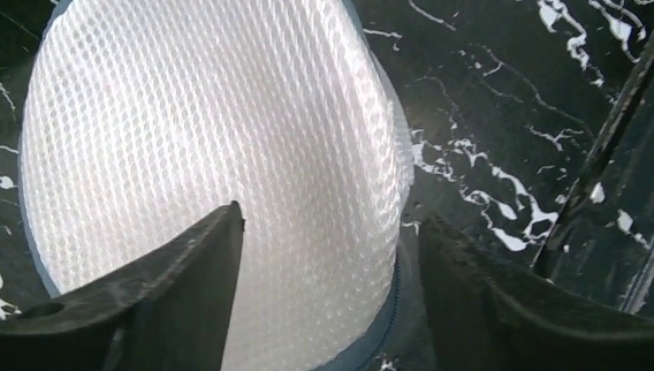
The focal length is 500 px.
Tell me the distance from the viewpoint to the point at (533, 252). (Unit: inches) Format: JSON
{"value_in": 12.8}
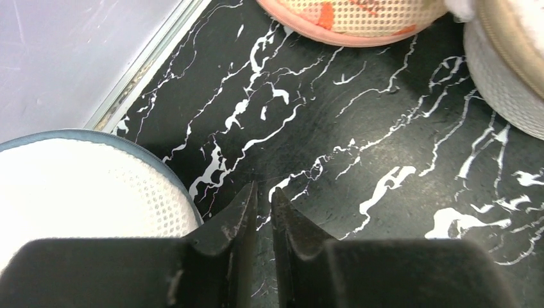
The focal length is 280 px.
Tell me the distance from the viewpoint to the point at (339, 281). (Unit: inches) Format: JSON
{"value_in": 1.2}
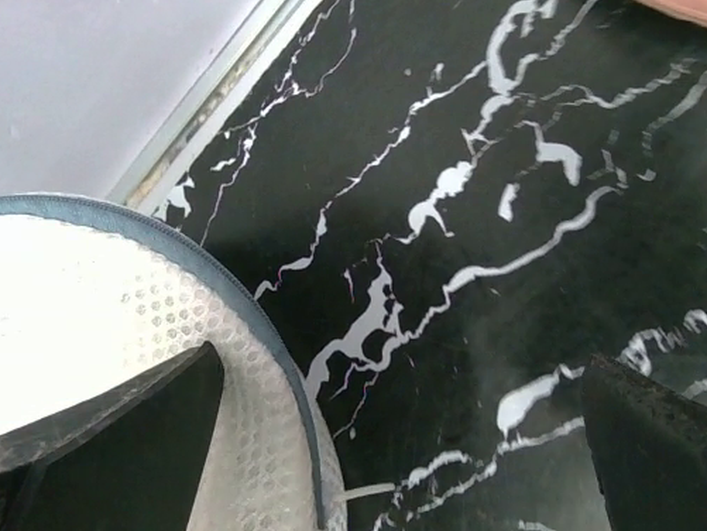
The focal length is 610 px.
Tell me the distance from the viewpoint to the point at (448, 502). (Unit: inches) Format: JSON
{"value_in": 8.1}
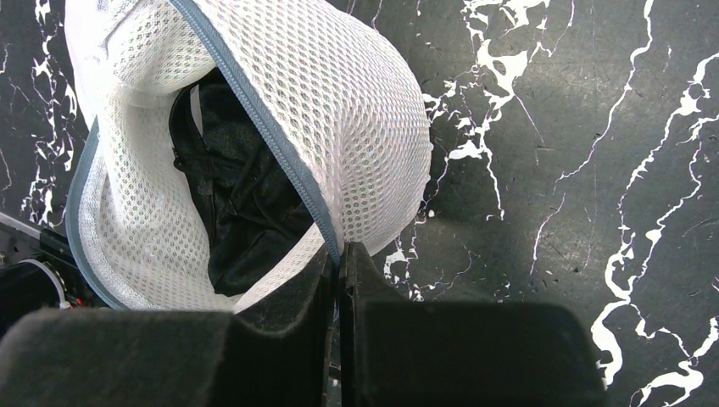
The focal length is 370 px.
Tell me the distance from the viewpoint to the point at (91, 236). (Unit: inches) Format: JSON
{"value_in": 6.3}
